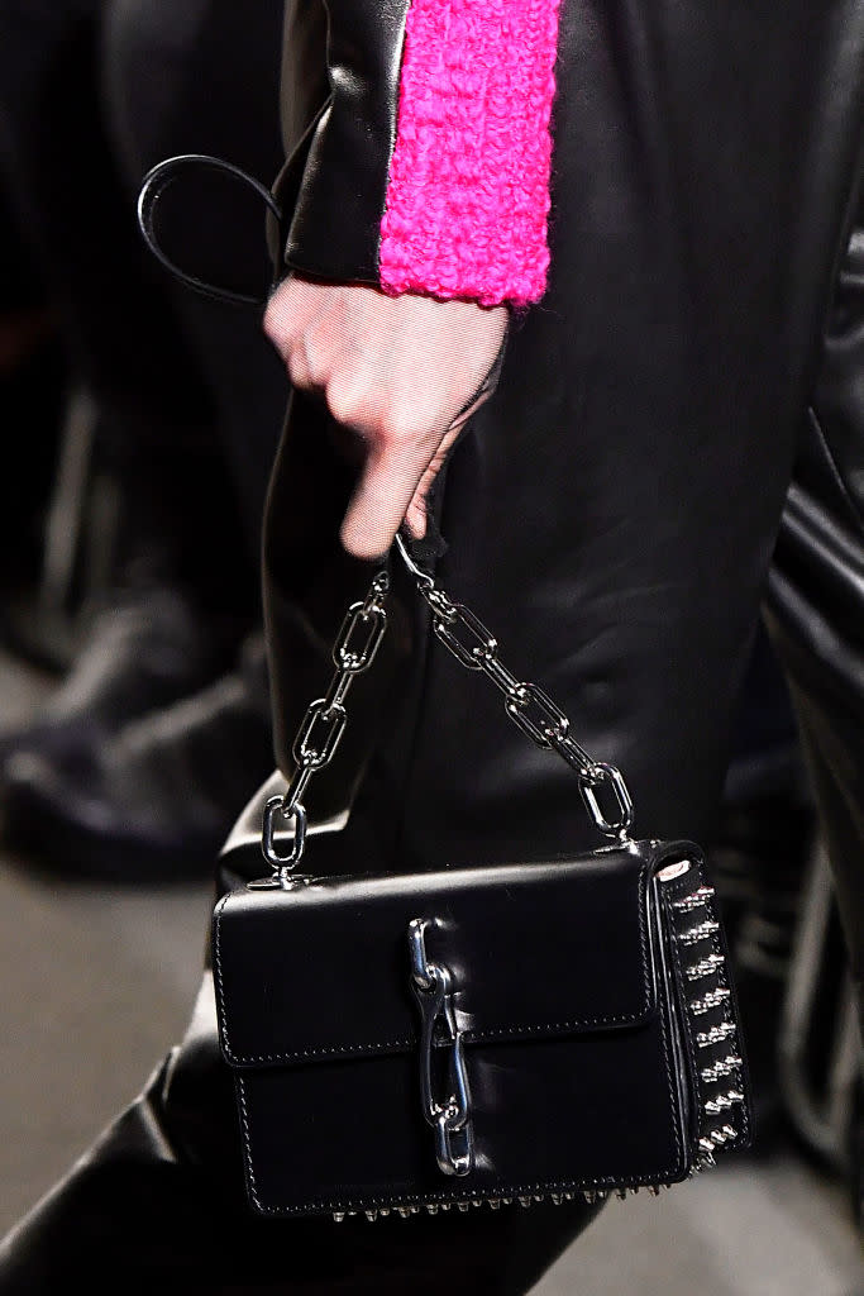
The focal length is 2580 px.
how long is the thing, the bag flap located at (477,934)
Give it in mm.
173 mm
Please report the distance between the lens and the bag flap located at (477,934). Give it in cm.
102.2 cm
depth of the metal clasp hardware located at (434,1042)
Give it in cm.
102.2 cm
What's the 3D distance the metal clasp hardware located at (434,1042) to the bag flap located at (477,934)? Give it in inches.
1.8 in
